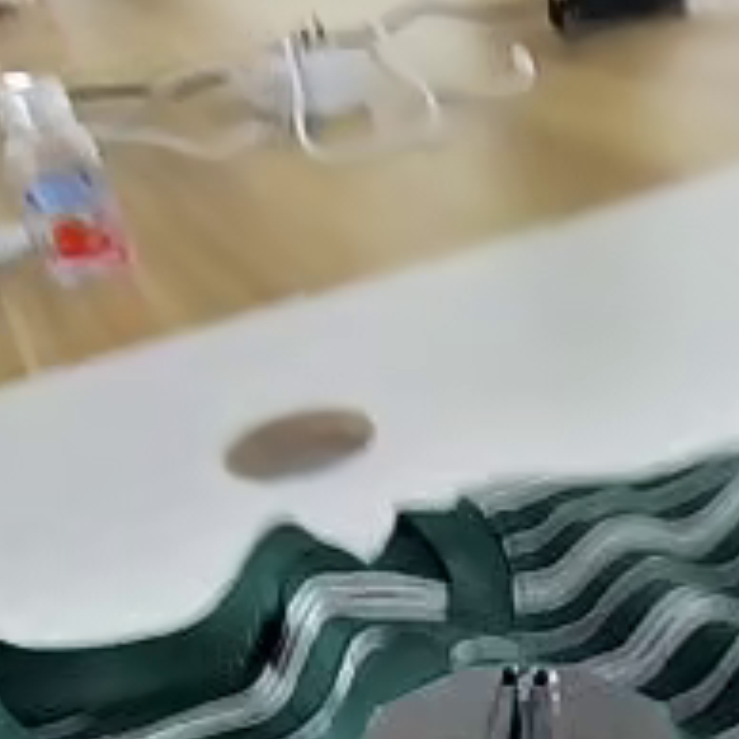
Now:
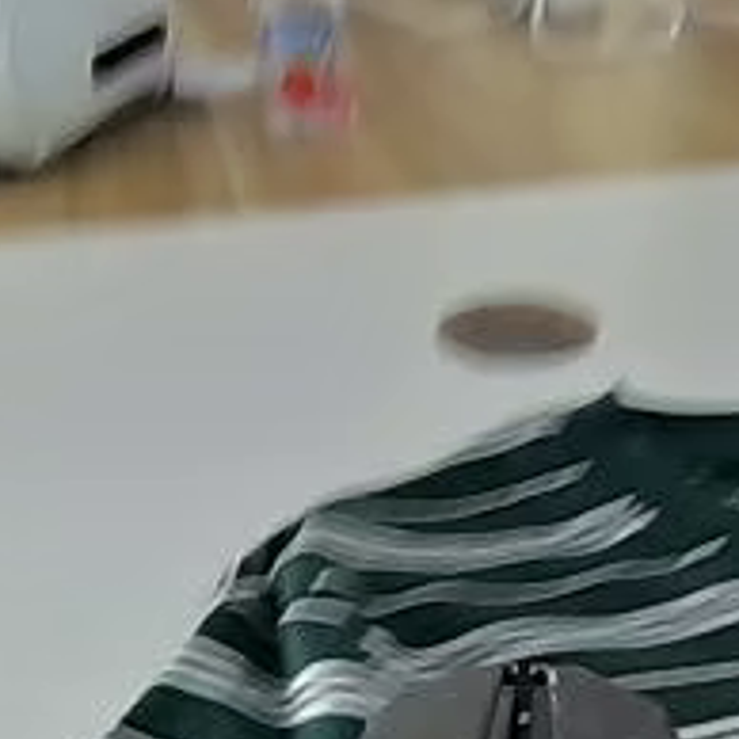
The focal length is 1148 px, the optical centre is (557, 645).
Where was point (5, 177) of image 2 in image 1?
out of view
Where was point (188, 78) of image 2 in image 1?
out of view
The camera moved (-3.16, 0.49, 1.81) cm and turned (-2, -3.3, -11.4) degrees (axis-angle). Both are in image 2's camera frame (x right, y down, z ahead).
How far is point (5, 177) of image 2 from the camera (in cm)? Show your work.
Match in image 1: out of view, so can't triangulate
Depth by eye ≈ 44.4 cm
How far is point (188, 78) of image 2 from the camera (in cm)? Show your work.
Match in image 1: out of view, so can't triangulate
Depth by eye ≈ 52.2 cm
